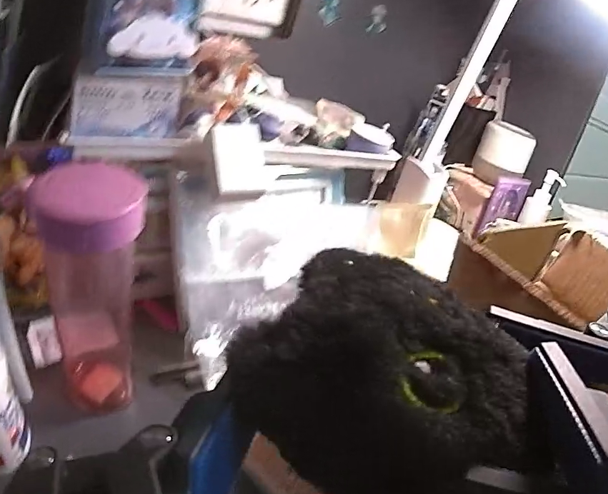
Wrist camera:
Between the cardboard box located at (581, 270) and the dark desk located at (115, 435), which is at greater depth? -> cardboard box
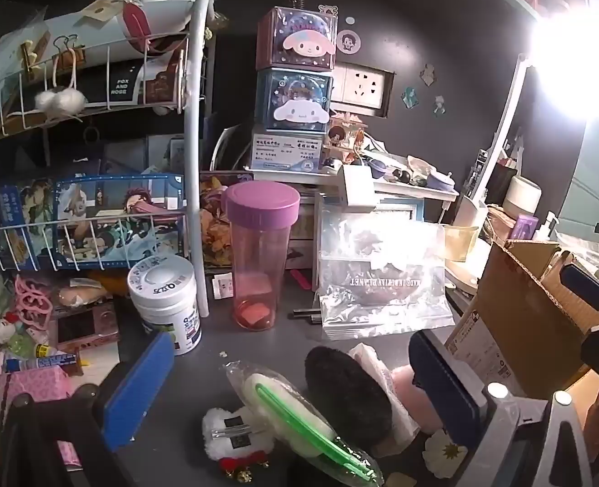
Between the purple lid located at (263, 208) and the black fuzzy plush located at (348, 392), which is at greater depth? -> purple lid
